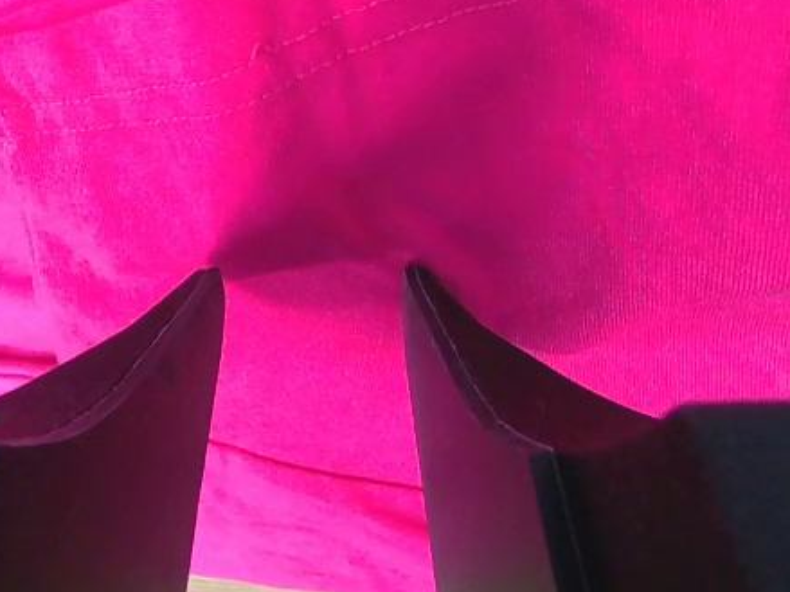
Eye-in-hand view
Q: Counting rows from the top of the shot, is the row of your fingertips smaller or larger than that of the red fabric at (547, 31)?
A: The row number is larger for the fingertips.
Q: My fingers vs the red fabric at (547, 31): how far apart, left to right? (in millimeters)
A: 38 millimeters to the right.
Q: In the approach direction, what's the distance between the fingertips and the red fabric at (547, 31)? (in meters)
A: Still 0.008 meters.
